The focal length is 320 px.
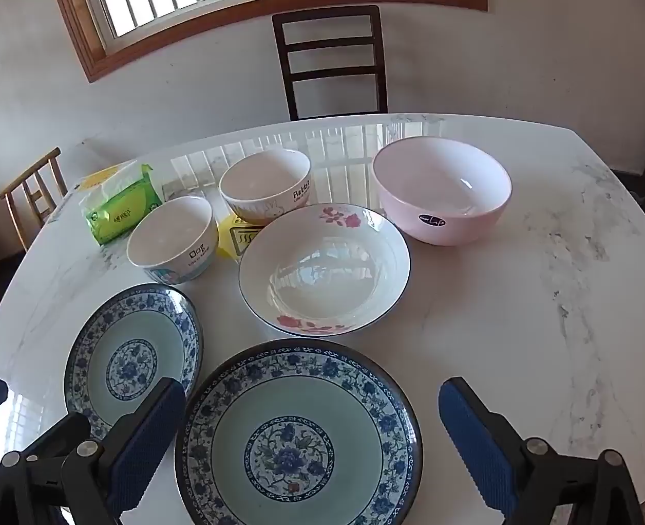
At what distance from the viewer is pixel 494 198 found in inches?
11.83

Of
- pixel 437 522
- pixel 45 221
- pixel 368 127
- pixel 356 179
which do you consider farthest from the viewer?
pixel 45 221

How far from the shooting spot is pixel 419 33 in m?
0.88

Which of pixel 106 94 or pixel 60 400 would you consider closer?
pixel 60 400

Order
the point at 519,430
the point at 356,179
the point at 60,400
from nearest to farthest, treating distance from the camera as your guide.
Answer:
1. the point at 519,430
2. the point at 60,400
3. the point at 356,179

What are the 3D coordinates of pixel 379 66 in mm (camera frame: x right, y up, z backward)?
(194, 664, -910)

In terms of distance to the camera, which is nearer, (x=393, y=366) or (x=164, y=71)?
(x=393, y=366)

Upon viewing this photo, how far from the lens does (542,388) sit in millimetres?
220

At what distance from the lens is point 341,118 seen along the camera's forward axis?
588 millimetres

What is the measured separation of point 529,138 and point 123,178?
2.423 feet

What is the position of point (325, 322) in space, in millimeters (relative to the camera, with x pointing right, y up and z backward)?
(3, -56, -293)

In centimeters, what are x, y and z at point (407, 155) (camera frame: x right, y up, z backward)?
(10.0, 12.8, -35.1)

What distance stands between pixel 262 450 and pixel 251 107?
3.759 ft

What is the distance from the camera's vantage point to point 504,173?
0.29m

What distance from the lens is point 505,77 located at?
963 millimetres

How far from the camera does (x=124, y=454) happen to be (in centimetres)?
5.9

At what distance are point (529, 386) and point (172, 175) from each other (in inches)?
24.81

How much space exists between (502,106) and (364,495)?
1.41 m

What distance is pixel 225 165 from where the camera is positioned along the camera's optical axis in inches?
20.71

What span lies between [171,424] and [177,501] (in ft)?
0.65

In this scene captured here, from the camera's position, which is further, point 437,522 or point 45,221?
point 45,221

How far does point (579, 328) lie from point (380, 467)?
251mm

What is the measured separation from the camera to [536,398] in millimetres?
215
